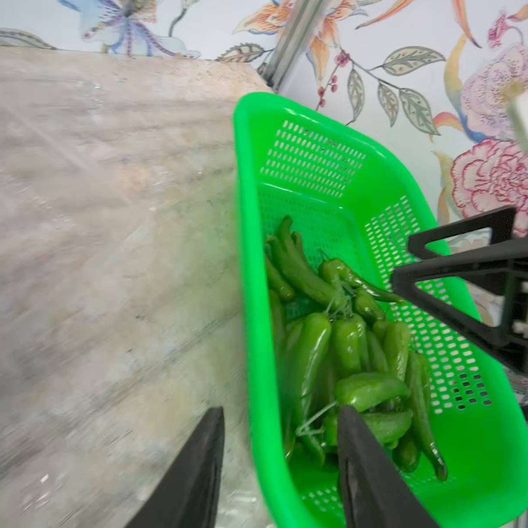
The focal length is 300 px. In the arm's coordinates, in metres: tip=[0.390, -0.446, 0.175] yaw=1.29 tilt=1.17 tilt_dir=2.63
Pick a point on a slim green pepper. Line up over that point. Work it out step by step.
Slim green pepper: at (388, 426)
Where the gripper would land: (171, 462)
Offset right in the image ≈ 0.131 m
Offset up in the image ≈ 0.020 m
Image right, in the arm's axes = (cos(yaw), sin(yaw)) = (cos(1.29), sin(1.29)) = (0.277, 0.961)
Image up, in the arm's axes = (-sin(yaw), cos(yaw)) = (-0.961, 0.277)
Move = offset right × image right + offset up × image up = 0.131 × (0.277, 0.961) + 0.020 × (-0.961, 0.277) = (0.017, 0.131) m
New position = tip + move = (0.390, -0.446) + (0.017, 0.131) = (0.407, -0.315) m
Distance to move = √(0.017² + 0.131²) = 0.132 m
Lined up already (within 0.02 m)? 0.132 ≥ 0.02, so no
